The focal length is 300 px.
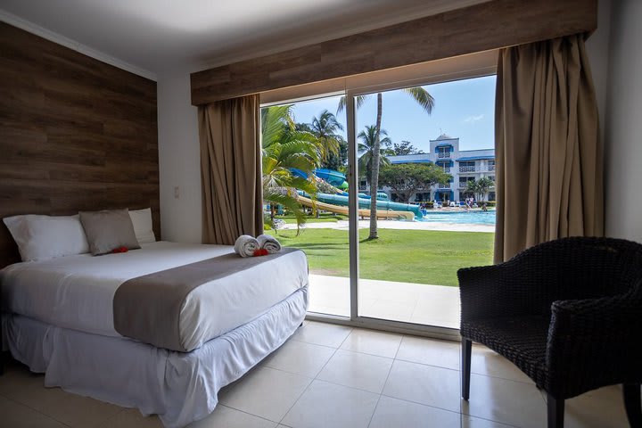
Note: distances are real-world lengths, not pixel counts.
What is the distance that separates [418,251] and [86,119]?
414 centimetres

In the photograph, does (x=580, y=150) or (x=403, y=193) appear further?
(x=403, y=193)

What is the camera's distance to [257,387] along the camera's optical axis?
182 cm

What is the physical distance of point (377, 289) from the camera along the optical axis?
367 centimetres

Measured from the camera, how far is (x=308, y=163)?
3719 mm

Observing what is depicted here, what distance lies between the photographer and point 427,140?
2.77 m

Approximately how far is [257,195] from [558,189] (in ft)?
7.63

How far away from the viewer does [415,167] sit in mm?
2879

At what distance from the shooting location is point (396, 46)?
2221 mm

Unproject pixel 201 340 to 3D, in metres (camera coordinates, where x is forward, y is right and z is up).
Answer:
(1.50, -0.60, -0.63)

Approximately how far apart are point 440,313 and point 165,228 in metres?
3.13

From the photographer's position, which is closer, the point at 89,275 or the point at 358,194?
the point at 89,275

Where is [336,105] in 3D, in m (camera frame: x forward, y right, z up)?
(3.37, 0.17, 1.21)

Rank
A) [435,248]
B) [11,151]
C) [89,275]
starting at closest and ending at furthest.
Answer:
[89,275] < [11,151] < [435,248]

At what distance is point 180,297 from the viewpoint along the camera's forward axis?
1469 mm

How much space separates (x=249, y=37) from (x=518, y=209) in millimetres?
2550

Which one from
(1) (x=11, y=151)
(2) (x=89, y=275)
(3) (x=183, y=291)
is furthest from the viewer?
(1) (x=11, y=151)

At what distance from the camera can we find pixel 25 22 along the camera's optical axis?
238cm

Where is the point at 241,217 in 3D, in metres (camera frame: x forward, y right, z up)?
(2.95, -0.78, -0.03)

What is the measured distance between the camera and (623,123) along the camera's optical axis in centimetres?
172

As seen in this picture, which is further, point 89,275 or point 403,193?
point 403,193

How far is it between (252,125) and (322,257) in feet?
11.3

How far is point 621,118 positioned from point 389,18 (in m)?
1.65
